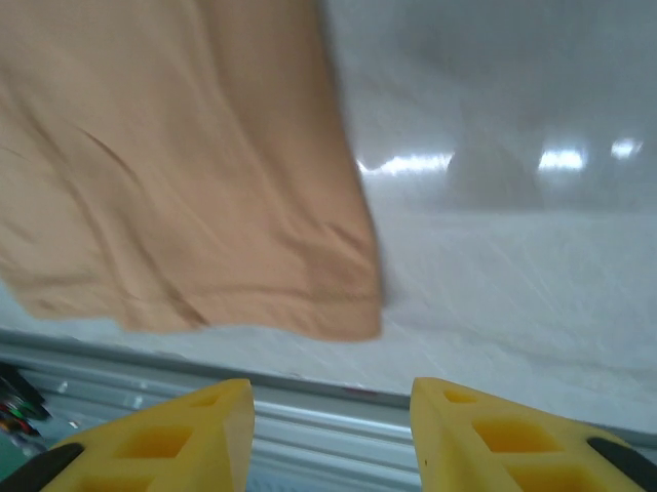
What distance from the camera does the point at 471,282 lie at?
133mm

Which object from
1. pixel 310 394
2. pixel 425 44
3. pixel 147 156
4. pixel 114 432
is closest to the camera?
pixel 114 432

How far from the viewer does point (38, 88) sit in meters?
0.138

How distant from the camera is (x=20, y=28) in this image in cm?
12.5

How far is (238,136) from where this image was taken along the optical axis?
126 millimetres

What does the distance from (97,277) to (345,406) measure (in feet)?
0.462

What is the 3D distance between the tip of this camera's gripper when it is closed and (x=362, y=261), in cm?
5.8

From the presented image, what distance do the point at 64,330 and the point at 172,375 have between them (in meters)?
0.075

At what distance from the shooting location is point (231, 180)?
0.137m

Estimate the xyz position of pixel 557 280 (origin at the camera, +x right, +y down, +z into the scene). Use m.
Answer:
(0.071, 0.010, 0.122)

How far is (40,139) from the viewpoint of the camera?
153 mm

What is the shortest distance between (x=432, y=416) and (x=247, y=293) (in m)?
0.109

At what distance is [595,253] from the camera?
11.3 centimetres

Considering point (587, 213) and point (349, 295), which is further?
point (349, 295)

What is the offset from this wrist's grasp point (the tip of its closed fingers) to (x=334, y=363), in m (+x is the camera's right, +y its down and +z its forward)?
(0.003, 0.018, 0.090)

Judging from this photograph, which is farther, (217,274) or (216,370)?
(216,370)

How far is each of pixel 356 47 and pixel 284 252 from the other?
75 mm

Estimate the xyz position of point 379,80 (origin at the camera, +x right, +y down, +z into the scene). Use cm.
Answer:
(1.4, -4.3, 10.3)

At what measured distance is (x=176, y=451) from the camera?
70 mm

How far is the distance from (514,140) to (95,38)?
12.3 centimetres

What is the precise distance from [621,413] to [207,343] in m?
0.179

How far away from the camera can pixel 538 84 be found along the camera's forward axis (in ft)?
0.304

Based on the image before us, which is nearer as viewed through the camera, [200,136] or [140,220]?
[200,136]

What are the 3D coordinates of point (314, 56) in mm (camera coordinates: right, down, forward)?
(-2, -50, 104)

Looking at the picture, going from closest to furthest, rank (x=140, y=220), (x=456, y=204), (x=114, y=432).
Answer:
(x=114, y=432) → (x=456, y=204) → (x=140, y=220)

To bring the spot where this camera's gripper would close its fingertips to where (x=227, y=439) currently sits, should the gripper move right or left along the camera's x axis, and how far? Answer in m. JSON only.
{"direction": "left", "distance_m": 0.019}

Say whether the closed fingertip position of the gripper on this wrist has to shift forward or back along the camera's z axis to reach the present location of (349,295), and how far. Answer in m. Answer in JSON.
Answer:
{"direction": "forward", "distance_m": 0.059}
